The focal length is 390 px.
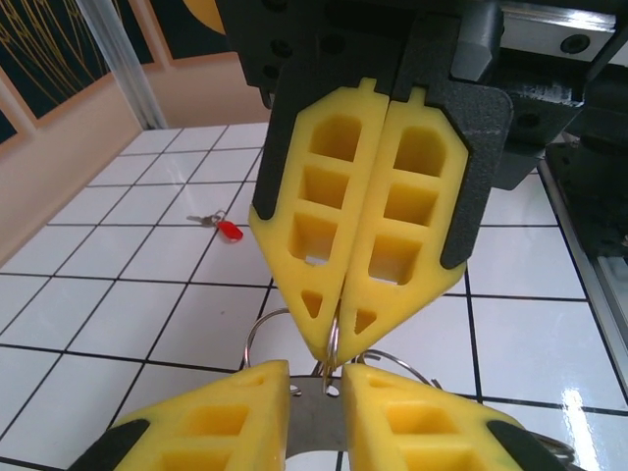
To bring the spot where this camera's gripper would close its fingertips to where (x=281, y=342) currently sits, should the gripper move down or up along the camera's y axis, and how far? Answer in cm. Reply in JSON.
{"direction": "down", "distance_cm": 6.4}

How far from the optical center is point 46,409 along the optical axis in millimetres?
353

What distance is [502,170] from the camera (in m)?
0.13

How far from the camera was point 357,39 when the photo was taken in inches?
3.59

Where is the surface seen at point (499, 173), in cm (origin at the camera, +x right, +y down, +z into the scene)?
(6.4, -2.2, 13.2)

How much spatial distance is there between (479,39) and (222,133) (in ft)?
2.25

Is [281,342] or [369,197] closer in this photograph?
[369,197]

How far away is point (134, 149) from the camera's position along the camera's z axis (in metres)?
0.74

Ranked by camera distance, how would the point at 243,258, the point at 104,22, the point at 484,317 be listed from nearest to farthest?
the point at 484,317 → the point at 243,258 → the point at 104,22

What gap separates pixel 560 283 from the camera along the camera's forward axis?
357 millimetres

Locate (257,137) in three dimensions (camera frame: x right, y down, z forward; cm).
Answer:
(-9.6, -17.6, 68.4)

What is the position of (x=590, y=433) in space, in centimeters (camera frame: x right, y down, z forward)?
(19.1, 13.5, 26.5)

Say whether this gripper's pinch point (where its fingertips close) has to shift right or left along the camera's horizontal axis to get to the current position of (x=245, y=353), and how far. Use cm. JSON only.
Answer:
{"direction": "left", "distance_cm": 6.2}

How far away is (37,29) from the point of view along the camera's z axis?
623 mm

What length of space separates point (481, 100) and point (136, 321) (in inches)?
16.41

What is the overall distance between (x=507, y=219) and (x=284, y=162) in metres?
0.41

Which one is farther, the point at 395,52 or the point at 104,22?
the point at 104,22

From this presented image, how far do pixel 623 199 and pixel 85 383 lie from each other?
566mm

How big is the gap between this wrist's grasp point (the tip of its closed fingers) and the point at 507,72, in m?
0.10

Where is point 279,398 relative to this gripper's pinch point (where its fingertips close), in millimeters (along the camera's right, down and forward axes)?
(-8, -3, -19)

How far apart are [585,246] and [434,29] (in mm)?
384

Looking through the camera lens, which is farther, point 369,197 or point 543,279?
point 543,279

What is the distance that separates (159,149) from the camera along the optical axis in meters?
0.72

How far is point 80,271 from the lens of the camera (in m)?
0.49

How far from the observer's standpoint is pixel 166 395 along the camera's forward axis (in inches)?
13.49

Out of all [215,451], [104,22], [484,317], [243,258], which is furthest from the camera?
[104,22]

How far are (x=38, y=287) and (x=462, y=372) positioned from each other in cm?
50.0
